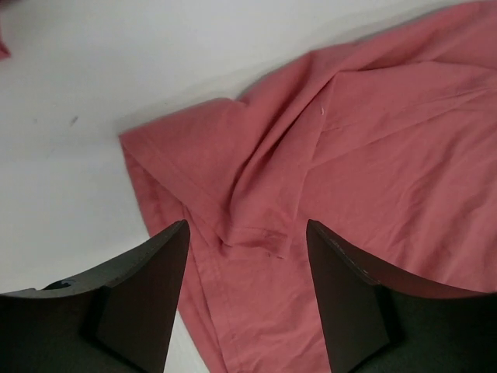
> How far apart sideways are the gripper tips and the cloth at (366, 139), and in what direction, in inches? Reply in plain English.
My estimate is 4.4 in to the right.
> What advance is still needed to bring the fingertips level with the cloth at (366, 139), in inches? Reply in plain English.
5.4 in.
